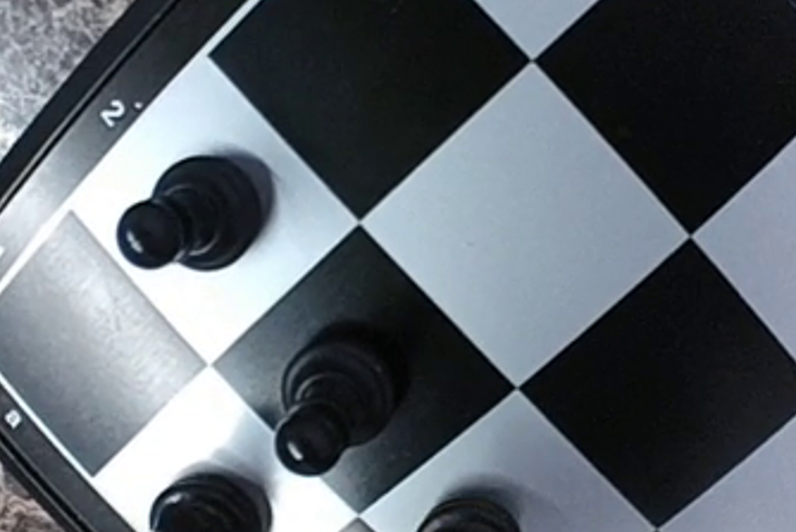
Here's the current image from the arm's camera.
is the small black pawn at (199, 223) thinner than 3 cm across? yes
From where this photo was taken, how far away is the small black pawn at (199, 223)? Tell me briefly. 10.1 cm.
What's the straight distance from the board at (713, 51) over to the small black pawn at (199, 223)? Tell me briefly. 7.1 cm
